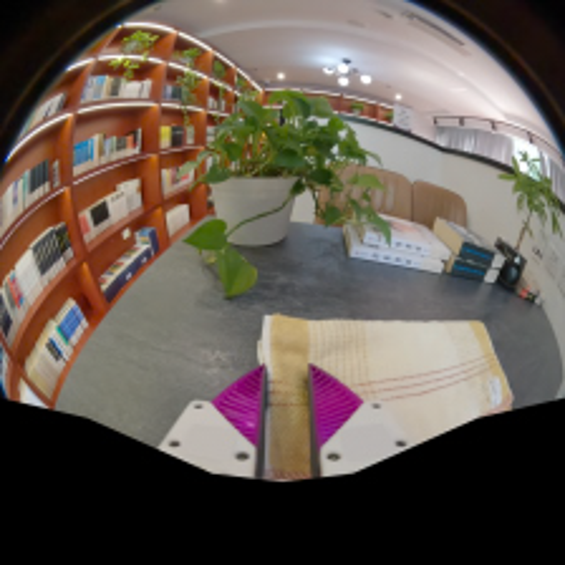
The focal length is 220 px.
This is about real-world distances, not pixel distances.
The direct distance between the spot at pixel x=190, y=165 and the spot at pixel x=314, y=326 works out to 27.7 centimeters.
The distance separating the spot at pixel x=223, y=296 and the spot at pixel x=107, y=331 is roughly 17.3 centimeters.
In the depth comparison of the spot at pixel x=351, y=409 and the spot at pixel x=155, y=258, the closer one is the spot at pixel x=351, y=409.
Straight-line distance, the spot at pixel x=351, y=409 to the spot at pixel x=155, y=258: 191.4 centimeters.
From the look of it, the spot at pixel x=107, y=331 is 21.0 centimeters from the camera.
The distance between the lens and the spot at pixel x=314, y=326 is 23.2 centimeters.
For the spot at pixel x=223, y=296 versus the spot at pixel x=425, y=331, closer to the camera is the spot at pixel x=425, y=331.
